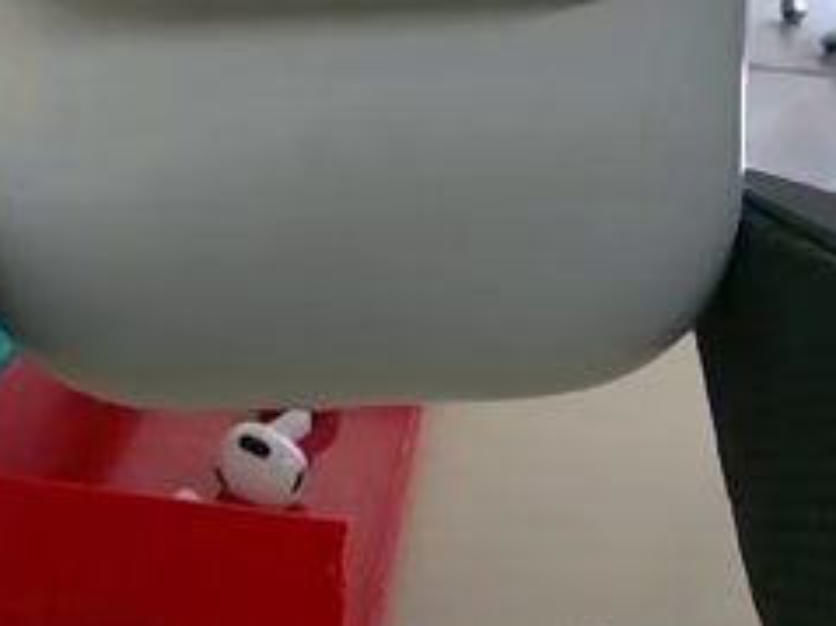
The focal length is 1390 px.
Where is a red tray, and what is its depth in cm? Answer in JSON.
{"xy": [113, 610], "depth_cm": 24.9}
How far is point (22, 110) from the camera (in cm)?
8.7
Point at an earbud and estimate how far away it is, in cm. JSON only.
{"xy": [260, 459], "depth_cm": 26.9}
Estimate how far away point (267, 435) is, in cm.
27.3
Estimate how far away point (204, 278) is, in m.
0.09
